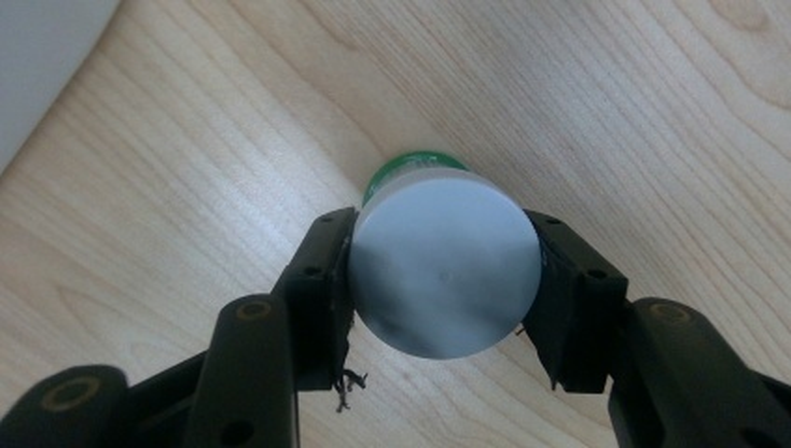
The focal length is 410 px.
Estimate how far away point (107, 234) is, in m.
0.136
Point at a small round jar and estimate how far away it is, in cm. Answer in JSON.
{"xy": [444, 267], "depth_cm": 7.9}
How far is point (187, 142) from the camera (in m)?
0.129
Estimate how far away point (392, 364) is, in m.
0.153
